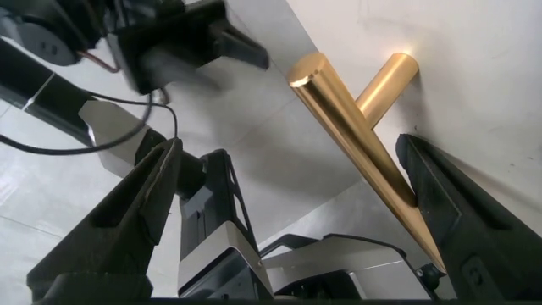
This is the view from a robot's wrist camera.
<question>How much farther into the scene does the point at (290,100) lie than the point at (382,265) (cm)? A rough figure will do. Tell me briefly.</question>
<answer>My estimate is 21 cm.</answer>
<question>Find the depth of the point at (55,170). Measure in cm. A rough figure will do. Tell me briefly.</question>
<answer>Roughly 74 cm from the viewpoint.</answer>
<question>checking depth order, the point at (243,80) or the point at (273,163) nearer the camera? Tell me briefly.</question>
<answer>Closer: the point at (243,80)</answer>
<question>What is the distance between the camera and the point at (330,148) (cm)? A rough figure will do. Tell me briefly.</question>
<answer>Around 79 cm.</answer>
<question>I want to know how far the point at (257,163) is from the camera. Measure in cm. A rough figure will do. Tell me briefly.</question>
<answer>Maybe 80 cm.</answer>
